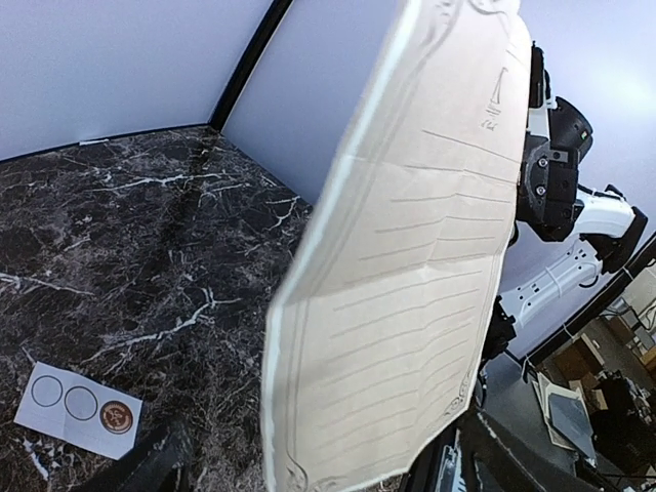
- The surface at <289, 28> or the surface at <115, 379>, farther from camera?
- the surface at <289, 28>
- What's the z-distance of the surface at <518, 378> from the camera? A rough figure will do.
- around 71 cm
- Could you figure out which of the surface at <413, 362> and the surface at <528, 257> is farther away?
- the surface at <528, 257>
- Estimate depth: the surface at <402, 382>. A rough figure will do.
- around 17 cm
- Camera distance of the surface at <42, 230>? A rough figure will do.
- around 35 cm
